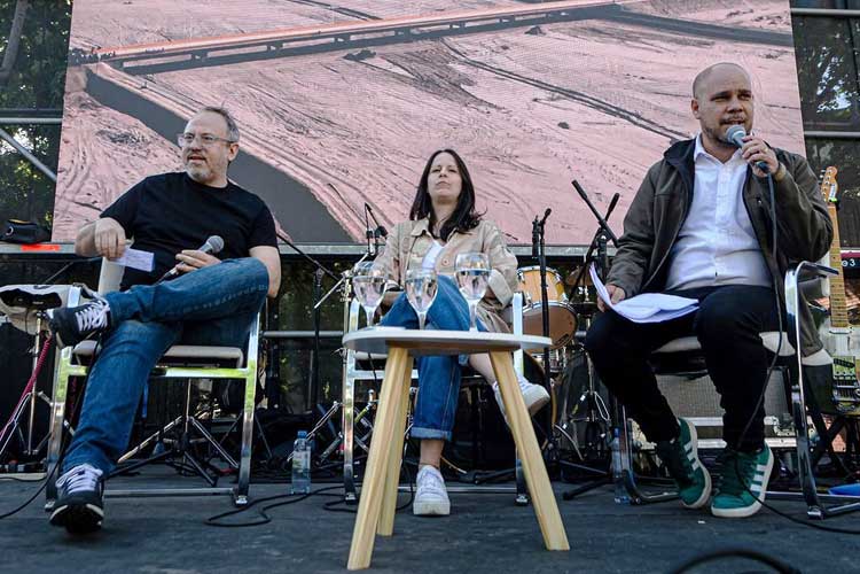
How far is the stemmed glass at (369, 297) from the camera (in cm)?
154.9
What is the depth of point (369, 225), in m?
3.477
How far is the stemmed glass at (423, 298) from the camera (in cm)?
145.4
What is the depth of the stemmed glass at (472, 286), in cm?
147.7
